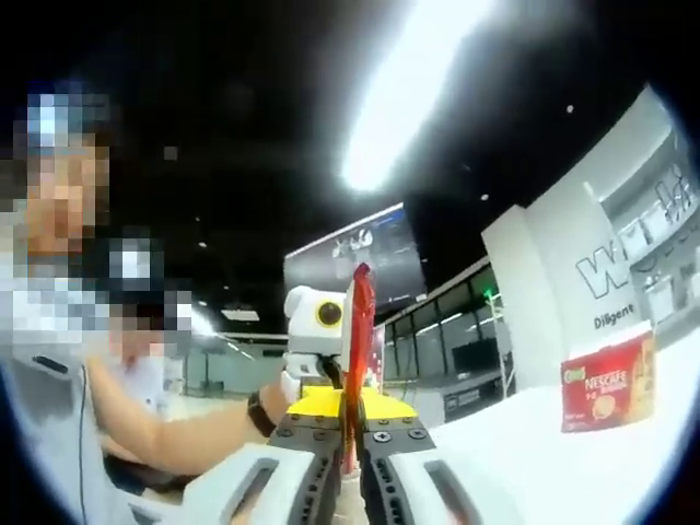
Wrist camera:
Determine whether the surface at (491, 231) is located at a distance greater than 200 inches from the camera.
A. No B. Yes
A
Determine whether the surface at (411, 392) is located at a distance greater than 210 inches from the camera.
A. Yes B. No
B
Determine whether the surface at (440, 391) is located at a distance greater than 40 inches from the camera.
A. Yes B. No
A
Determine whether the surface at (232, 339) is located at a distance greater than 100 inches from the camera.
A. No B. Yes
B
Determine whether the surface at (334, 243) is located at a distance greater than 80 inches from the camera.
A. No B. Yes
A
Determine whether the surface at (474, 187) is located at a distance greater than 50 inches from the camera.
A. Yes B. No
A
